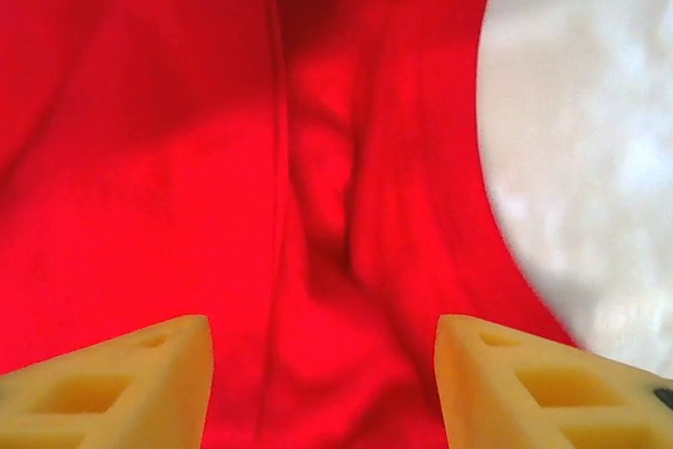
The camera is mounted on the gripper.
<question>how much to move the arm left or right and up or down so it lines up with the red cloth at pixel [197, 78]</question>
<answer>left 0.04 m; up 0.03 m</answer>
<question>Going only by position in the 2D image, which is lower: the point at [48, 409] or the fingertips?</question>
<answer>the point at [48, 409]</answer>
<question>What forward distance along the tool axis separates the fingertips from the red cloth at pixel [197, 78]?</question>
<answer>0.08 m</answer>
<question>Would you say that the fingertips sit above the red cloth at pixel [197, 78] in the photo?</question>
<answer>no</answer>
